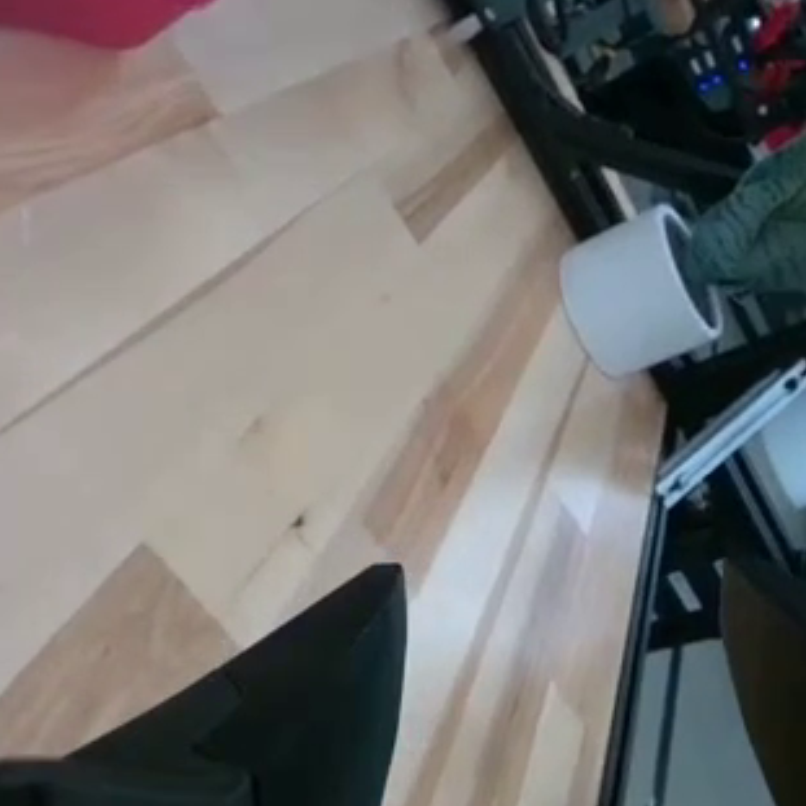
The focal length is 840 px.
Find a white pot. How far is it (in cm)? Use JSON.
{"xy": [638, 317], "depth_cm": 53.3}
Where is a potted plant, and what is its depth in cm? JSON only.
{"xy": [799, 226], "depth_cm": 50.1}
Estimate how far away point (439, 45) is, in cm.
51.6
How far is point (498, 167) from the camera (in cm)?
53.4
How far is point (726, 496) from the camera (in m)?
0.70
